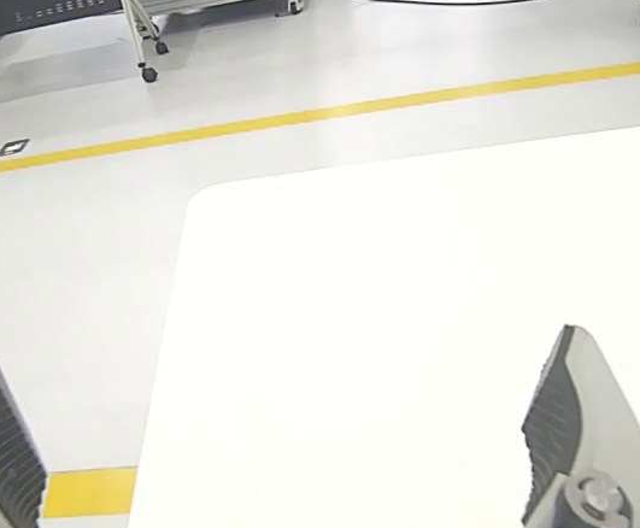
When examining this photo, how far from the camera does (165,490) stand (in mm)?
314

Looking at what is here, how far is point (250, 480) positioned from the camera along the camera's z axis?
1.029ft

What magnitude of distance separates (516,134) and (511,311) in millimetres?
1655

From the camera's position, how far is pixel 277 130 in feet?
7.037

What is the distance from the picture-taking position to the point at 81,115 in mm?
2511

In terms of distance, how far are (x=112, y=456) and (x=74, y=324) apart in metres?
0.465

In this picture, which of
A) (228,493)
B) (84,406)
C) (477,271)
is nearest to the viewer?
(228,493)

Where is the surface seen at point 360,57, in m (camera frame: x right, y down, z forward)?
(0.173, -0.877, 2.531)

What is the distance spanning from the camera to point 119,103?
2.546 m

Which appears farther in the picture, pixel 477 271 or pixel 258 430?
pixel 477 271

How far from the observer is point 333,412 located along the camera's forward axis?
1.120 feet

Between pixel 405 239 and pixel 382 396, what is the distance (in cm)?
14.4

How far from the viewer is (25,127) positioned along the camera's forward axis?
2.520 metres

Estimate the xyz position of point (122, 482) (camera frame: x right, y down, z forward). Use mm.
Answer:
(-399, 442, 1112)

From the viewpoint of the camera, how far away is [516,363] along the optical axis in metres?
0.352

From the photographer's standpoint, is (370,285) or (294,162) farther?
(294,162)

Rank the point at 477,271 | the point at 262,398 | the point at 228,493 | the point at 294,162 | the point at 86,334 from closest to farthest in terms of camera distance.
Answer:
the point at 228,493 < the point at 262,398 < the point at 477,271 < the point at 86,334 < the point at 294,162

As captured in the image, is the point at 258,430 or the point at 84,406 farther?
the point at 84,406

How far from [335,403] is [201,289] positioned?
0.484 ft

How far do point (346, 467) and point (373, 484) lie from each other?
0.018m

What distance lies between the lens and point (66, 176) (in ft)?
6.943

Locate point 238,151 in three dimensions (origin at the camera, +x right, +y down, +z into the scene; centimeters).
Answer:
(-29.3, -40.0, 207.7)

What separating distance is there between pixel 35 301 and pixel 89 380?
1.321ft
